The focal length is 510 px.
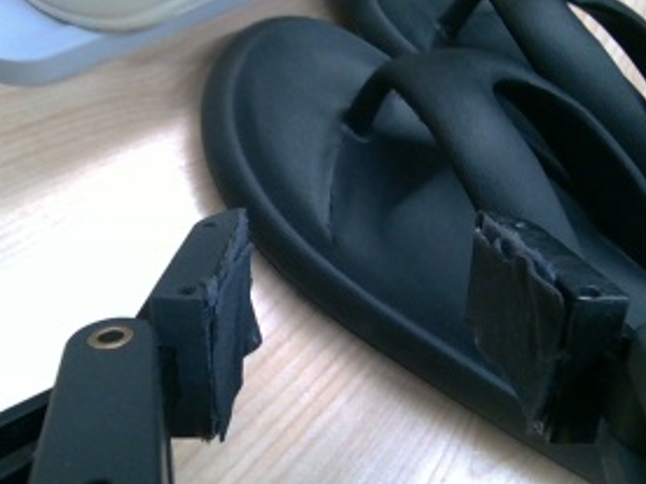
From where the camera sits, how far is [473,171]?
162mm

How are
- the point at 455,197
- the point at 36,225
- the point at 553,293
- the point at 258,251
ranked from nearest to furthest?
the point at 553,293 < the point at 36,225 < the point at 258,251 < the point at 455,197

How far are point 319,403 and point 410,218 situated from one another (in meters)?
0.074

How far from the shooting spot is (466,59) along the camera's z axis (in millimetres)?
177

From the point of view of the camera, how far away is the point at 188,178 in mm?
180

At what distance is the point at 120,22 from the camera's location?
0.171 m

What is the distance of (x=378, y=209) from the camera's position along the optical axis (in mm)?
187

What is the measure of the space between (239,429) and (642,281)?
0.178 metres

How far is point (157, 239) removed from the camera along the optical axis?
166mm

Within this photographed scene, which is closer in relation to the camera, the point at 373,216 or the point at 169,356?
the point at 169,356

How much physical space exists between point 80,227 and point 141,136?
41 millimetres

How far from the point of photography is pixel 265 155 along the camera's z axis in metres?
0.177

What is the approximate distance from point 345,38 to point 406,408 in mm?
150

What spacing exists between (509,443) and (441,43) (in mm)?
176

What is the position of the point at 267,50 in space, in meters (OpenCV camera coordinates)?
(-0.021, -0.073, 0.194)

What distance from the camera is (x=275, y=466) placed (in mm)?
153

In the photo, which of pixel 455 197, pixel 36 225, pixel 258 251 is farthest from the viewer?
pixel 455 197

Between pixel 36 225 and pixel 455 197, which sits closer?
pixel 36 225

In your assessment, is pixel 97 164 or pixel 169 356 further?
pixel 97 164

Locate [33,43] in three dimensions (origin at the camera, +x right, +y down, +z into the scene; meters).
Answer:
(-0.096, -0.066, 0.165)

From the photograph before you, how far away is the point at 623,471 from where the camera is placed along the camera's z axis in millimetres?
68

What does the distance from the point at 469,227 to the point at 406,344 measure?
0.059 meters

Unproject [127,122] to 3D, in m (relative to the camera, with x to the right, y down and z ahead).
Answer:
(-0.070, -0.042, 0.179)
